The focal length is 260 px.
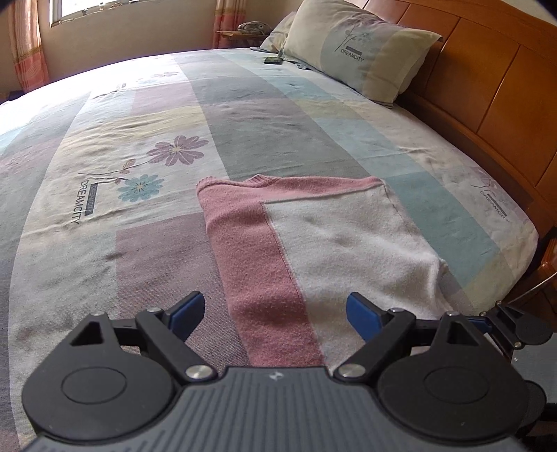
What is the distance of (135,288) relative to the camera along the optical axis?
0.235 meters

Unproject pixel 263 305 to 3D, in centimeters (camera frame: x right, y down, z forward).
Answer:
(-1.0, 5.9, 20.7)

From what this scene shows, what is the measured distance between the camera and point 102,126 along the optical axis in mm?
449

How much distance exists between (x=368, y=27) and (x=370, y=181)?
2.388 ft

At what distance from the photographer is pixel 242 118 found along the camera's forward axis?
50.7 cm

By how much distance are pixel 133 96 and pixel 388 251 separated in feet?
2.392

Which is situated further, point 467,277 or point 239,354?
point 467,277

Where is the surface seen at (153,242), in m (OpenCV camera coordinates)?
(-0.140, 0.009, 0.274)

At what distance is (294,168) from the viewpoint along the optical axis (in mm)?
403

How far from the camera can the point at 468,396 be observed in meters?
0.041

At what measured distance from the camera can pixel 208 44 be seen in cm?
182.1

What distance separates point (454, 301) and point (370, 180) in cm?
20.0

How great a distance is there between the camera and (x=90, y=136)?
41.6 centimetres

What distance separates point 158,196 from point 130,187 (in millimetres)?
55

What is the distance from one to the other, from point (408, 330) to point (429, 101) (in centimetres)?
92.0

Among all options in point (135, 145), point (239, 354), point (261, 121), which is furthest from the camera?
point (261, 121)

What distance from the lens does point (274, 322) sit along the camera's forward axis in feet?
0.663

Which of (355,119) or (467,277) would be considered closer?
(467,277)

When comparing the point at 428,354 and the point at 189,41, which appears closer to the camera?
the point at 428,354

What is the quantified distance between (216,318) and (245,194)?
5.42 inches

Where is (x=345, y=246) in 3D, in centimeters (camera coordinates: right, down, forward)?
(7.1, 1.3, 25.6)

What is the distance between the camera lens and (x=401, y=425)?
40 mm

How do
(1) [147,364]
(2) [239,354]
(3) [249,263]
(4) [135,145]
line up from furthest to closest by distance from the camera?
(4) [135,145] → (3) [249,263] → (2) [239,354] → (1) [147,364]
